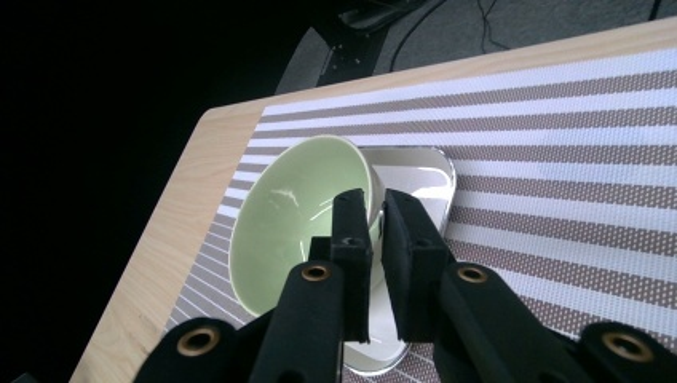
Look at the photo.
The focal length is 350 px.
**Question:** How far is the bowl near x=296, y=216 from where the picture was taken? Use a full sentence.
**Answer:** The bowl near x=296, y=216 has a depth from the camera of 27.0 centimetres.

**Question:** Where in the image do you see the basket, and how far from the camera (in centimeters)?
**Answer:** I can't spot any basket.

